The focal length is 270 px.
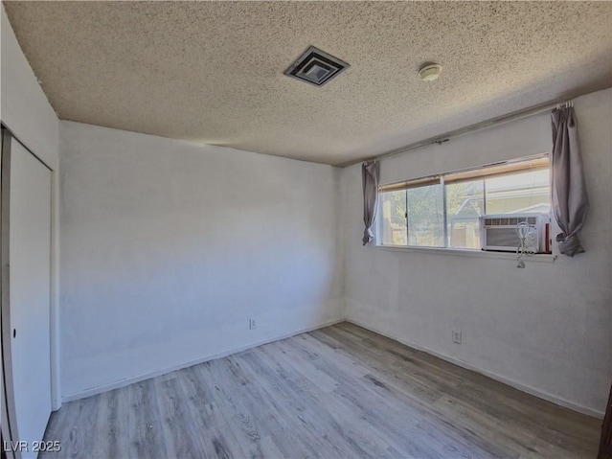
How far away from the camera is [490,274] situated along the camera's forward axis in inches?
99.4

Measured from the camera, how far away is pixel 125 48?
56.1 inches

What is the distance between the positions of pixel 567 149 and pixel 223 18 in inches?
98.7

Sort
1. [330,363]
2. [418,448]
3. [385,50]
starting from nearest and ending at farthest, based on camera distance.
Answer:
[385,50], [418,448], [330,363]

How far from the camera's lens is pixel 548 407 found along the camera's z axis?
210cm

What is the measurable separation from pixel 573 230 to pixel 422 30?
6.04ft

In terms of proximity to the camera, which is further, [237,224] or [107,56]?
[237,224]

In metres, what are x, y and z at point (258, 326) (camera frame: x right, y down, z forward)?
(-0.58, 1.19, 3.34)

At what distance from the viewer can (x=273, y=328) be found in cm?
347

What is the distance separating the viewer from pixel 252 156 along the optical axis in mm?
3324

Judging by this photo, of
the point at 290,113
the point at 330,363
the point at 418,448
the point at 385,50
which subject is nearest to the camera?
the point at 385,50

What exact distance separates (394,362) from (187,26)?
320 cm

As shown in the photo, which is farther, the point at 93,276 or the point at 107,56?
the point at 93,276

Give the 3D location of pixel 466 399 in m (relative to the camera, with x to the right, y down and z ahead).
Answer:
(1.33, 1.40, 2.24)

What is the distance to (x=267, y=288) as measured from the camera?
3.42 m

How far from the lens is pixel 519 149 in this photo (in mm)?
2339

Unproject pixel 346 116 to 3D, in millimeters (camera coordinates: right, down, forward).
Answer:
(343, -958, 2308)

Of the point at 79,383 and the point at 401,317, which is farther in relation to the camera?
the point at 401,317

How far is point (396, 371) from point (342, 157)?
8.51ft

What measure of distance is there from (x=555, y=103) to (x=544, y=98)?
0.18m

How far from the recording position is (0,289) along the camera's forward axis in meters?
1.39

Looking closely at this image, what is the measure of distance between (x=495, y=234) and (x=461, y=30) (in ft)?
5.94

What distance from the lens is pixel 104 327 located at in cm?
243
